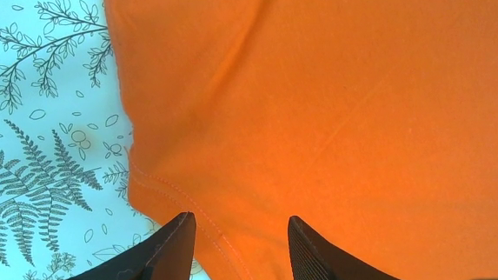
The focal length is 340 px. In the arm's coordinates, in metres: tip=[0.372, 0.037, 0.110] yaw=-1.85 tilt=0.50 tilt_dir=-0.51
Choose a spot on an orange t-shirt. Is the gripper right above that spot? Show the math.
Orange t-shirt: at (348, 98)
Where the gripper would land: (223, 154)
Error right in the picture ≈ 0.085 m
Error up in the picture ≈ 0.037 m
Picture right, in the arm's axes = (cos(yaw), sin(yaw)) = (cos(-1.85), sin(-1.85)) = (-0.276, -0.961)
Picture up, in the arm's axes = (-sin(yaw), cos(yaw)) = (0.961, -0.276)
Move = error right · picture right + error up · picture up = 0.085 · (-0.276, -0.961) + 0.037 · (0.961, -0.276) = (0.012, -0.092) m
New position = tip + move = (0.372, 0.037) + (0.012, -0.092) = (0.384, -0.055) m
Distance to move = √(0.012² + (-0.092)²) = 0.093 m
Lined up (within 0.02 m)? 0.093 ≥ 0.02, so no
